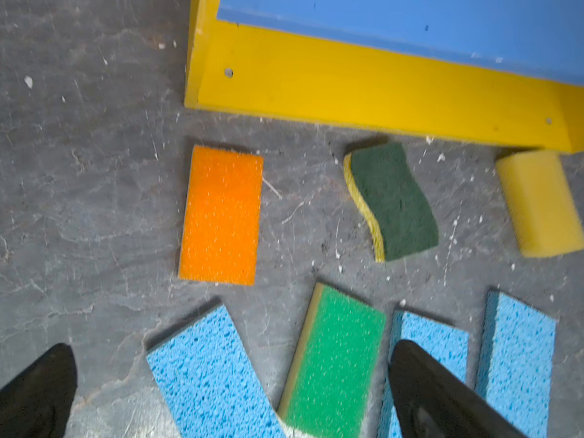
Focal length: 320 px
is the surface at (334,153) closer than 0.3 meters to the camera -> No
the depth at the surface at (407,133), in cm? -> ~40 centimeters
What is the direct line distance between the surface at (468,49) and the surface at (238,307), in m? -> ~0.27 meters
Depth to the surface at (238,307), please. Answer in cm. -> ~31 centimeters
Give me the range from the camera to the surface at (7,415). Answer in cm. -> ~6 centimeters
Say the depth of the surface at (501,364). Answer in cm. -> ~39 centimeters
